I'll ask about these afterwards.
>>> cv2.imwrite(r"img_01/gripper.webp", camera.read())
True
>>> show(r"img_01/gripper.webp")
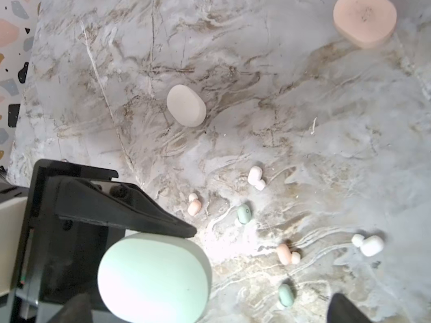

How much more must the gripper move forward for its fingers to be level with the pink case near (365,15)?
about 22.4 cm

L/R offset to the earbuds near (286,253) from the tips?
9.0 cm to the right

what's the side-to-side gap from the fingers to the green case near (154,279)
2.6 cm to the left

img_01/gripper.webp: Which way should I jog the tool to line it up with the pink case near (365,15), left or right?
right

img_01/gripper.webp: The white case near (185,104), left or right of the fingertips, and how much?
2.6 cm to the left

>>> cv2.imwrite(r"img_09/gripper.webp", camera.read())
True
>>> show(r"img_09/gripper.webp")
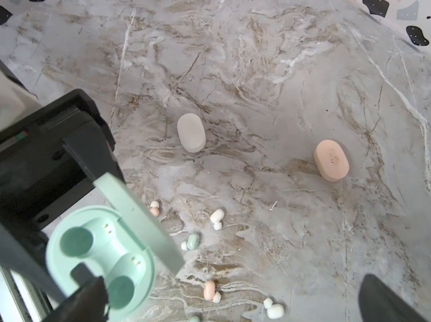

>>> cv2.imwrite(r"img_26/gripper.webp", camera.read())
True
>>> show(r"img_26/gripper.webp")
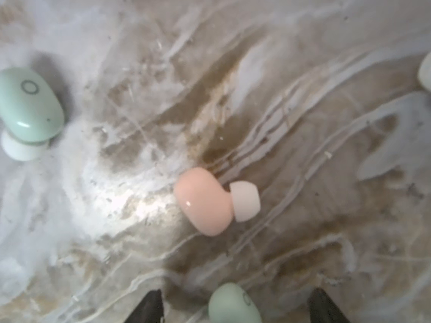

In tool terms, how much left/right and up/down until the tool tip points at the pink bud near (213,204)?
0.6 cm to the left, 4.1 cm up

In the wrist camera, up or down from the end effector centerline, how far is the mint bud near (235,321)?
0.6 cm down

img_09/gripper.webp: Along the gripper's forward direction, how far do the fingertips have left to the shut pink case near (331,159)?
about 27.2 cm

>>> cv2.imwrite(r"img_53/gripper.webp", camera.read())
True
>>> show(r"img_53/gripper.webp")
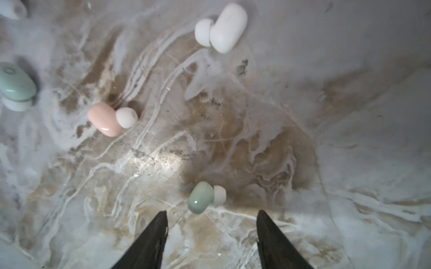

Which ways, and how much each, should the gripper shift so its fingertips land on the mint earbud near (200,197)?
0.7 cm to the left, 0.6 cm up, 1.0 cm forward

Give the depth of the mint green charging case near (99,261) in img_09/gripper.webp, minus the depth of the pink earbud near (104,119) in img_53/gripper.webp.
4.1 cm

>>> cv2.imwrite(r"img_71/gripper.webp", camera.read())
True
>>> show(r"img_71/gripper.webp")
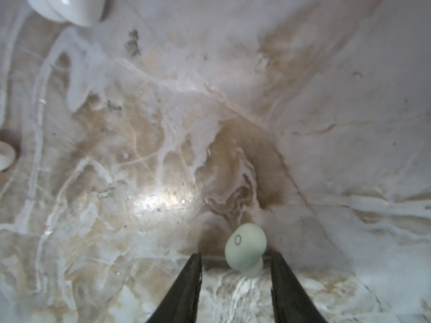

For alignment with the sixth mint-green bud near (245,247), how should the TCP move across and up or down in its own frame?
0.5 cm to the right, 1.2 cm up

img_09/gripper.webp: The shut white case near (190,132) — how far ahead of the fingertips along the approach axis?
about 31.2 cm

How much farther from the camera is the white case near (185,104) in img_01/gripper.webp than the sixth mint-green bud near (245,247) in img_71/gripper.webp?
27.3 cm

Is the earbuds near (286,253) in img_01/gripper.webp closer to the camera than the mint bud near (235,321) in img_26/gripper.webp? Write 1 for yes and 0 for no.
0

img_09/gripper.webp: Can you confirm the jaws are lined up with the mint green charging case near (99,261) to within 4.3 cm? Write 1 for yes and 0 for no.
0

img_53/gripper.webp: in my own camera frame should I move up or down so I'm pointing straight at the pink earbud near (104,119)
up

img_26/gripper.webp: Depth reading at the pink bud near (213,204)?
about 7.8 cm

